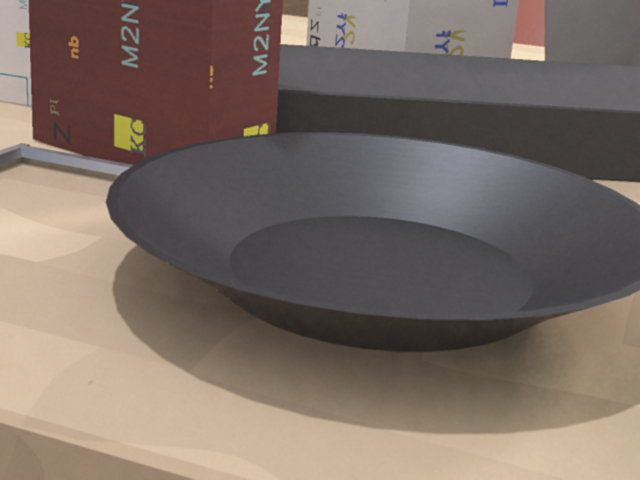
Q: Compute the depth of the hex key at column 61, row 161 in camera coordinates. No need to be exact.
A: About 36 centimeters
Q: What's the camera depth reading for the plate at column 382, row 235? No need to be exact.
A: About 31 centimeters
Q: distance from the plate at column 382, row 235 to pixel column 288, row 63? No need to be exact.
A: About 15 centimeters
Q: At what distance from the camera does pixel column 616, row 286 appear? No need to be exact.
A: About 24 centimeters
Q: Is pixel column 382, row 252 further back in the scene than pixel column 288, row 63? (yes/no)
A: No
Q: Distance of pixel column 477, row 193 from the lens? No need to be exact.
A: About 33 centimeters
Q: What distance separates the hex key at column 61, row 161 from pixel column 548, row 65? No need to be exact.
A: About 24 centimeters
